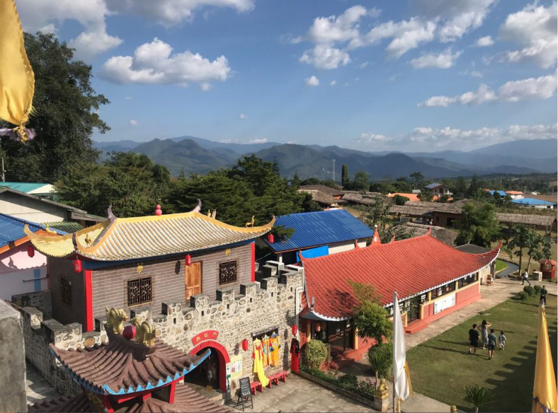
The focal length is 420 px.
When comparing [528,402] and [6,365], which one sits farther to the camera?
[528,402]

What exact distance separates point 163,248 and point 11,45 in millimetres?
9838

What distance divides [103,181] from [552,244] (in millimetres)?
43122

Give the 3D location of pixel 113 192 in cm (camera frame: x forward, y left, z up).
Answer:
(2789, 1099, 91)

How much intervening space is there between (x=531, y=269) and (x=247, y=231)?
27549 millimetres

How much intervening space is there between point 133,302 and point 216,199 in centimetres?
1238

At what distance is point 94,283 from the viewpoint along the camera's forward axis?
11.4 meters

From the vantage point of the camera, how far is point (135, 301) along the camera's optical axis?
1228 cm

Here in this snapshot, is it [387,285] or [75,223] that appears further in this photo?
[75,223]

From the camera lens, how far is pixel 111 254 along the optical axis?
454 inches

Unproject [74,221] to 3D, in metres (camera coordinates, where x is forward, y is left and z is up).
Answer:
(22.72, 11.05, -0.80)

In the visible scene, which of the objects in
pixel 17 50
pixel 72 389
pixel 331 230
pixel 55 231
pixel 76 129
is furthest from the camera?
pixel 76 129

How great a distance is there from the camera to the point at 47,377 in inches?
427

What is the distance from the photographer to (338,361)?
52.3ft

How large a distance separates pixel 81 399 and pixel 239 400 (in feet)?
23.4

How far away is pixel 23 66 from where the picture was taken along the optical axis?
3457 mm

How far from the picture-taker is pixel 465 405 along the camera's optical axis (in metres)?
13.2

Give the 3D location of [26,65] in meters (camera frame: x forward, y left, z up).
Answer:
(3.48, 2.10, 1.17)

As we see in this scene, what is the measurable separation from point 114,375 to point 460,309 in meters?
20.7

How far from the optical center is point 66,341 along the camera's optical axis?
32.7 ft

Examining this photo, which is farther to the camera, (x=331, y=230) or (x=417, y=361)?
(x=331, y=230)

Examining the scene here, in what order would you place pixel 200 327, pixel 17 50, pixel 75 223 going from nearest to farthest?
1. pixel 17 50
2. pixel 200 327
3. pixel 75 223

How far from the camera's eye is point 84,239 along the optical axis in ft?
41.1
